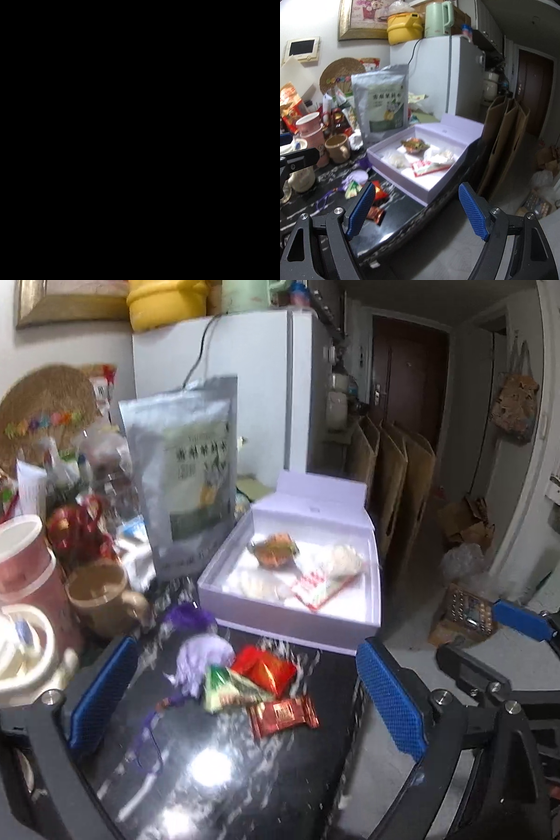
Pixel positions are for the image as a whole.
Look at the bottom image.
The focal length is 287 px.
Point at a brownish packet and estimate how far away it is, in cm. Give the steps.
Pixel: (276, 549)
Edge pixels: (257, 560), (296, 545)
Apparent size = sqrt((296 - 257)**2 + (560 - 545)**2) = 42 px
True size ~ 6.3 cm
Distance from the camera = focal length * true size / apparent size = 287 * 6.3 / 42 = 43.0 cm
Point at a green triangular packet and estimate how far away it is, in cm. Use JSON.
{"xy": [231, 691], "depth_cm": 26.2}
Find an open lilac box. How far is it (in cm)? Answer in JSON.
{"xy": [282, 618], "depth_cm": 32.3}
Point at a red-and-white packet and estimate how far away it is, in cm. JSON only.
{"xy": [316, 589], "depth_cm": 40.0}
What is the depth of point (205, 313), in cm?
58.0
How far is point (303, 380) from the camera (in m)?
0.537
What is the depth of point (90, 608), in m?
0.292
